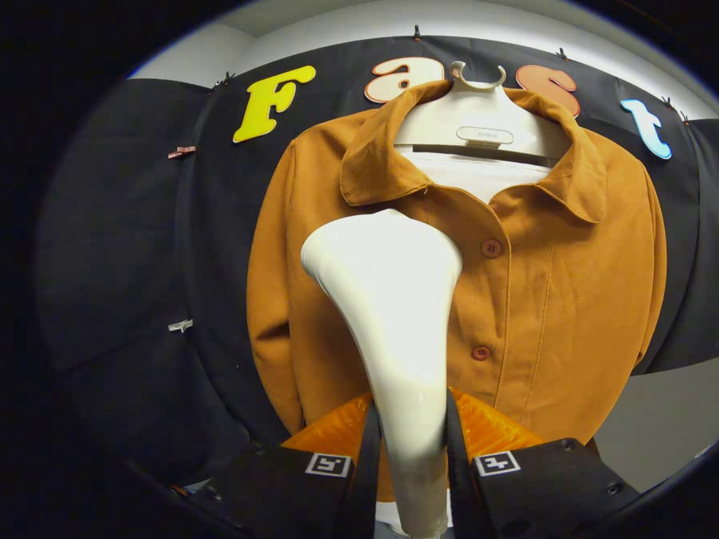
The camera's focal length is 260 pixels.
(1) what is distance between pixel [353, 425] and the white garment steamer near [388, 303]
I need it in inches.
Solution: I get 2.6 inches.
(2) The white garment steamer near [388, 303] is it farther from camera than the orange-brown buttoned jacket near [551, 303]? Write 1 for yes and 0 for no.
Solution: 0
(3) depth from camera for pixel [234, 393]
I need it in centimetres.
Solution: I'd estimate 83.8 centimetres.
